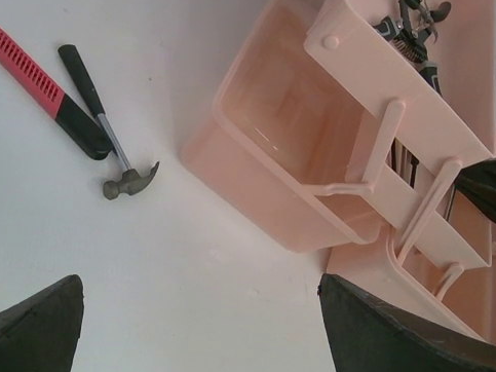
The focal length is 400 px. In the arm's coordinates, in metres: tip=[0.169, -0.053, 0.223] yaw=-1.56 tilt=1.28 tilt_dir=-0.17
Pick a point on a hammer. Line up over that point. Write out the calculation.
Hammer: at (107, 126)
Spot straight below the gripper: (70, 338)
Offset right in the picture ≈ 0.011 m
Offset up in the picture ≈ 0.202 m
Picture right, in the arm's axes = (cos(yaw), sin(yaw)) = (cos(-1.56), sin(-1.56)) = (0.011, -1.000)
Picture up, in the arm's axes = (-sin(yaw), cos(yaw)) = (1.000, 0.011)
Move = offset right * picture right + offset up * picture up = 0.011 * (0.011, -1.000) + 0.202 * (1.000, 0.011) = (0.202, -0.009) m
New position = tip + move = (0.169, -0.053) + (0.202, -0.009) = (0.371, -0.062) m
Distance to move = sqrt(0.202^2 + (-0.009)^2) = 0.202 m
Already lined up (within 0.02 m)? 0.202 >= 0.02, so no
